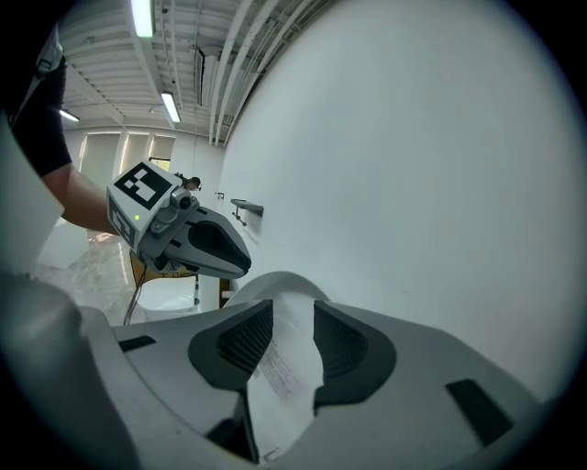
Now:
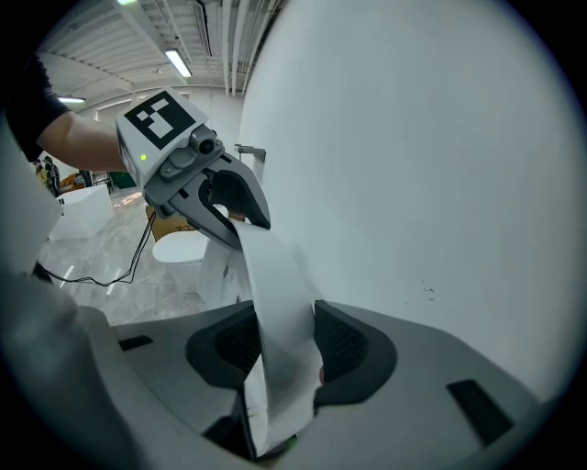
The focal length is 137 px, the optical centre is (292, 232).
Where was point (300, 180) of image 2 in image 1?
[303, 236]
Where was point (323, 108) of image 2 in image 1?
[321, 185]
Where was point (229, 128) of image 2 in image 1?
[211, 176]
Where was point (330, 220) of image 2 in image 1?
[334, 266]
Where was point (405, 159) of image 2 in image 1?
[381, 227]
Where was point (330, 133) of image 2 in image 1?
[329, 205]
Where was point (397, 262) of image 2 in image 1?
[385, 285]
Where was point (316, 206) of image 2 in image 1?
[321, 256]
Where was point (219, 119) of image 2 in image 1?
[202, 167]
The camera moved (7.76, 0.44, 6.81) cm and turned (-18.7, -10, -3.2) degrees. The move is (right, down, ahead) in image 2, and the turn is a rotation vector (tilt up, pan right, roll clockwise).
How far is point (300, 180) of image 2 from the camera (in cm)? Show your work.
Same point in image 1: (303, 236)
Lens distortion: small
Corrected for the turn = (303, 236) rotated by (18.7, 10, 3.2) degrees = (330, 191)
Shift in x = 330 - 300 = 30 px
Pixels from centre = 330 - 292 = 38 px
Depth = (focal length · move right - pixels from centre · move ahead) / shift = (137 · 7.76 - 38 · 6.81) / 30 = (1063.12 - 258.78) / 30 = 804.34 / 30 = 26.8 cm
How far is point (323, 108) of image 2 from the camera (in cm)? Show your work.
Same point in image 1: (321, 185)
Lens distortion: too large to triangulate
Estimated depth ≈ 18.0 cm
